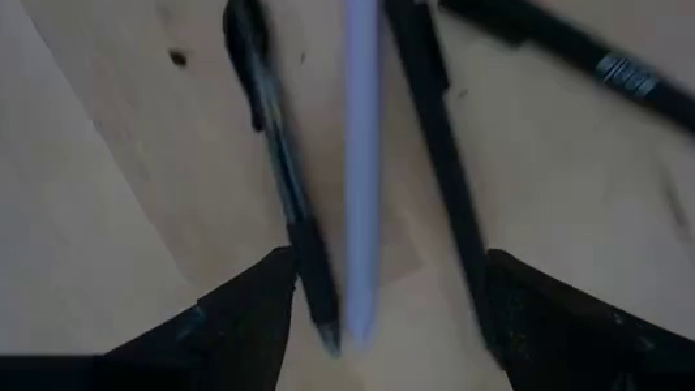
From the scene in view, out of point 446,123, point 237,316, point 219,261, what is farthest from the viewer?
point 219,261

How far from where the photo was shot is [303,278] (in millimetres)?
162

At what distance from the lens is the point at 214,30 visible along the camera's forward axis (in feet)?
0.49

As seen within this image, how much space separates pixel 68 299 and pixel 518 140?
0.19 meters

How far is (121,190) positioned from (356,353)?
0.11 metres

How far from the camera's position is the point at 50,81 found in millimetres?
160

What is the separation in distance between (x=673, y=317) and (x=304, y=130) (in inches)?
6.04

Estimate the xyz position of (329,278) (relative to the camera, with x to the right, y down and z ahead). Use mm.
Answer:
(-7, 32, 163)

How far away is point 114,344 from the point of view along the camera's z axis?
0.597 feet

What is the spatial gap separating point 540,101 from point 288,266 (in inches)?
4.22

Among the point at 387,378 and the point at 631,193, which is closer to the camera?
the point at 631,193

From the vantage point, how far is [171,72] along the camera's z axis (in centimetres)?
15.5

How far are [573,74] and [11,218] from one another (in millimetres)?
225

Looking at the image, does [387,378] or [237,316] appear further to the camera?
[387,378]

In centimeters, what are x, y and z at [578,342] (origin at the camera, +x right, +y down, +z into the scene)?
(3.6, 2.3, 6.7)

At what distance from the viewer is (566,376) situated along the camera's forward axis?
0.07 m

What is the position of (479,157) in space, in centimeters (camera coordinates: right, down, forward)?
(4.7, -1.4, 15.2)

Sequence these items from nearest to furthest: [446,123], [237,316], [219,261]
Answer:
1. [237,316]
2. [446,123]
3. [219,261]

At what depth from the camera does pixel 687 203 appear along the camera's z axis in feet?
0.49

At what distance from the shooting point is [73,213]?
6.73 inches

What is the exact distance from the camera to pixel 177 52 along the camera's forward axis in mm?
154

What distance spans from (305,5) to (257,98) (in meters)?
0.04
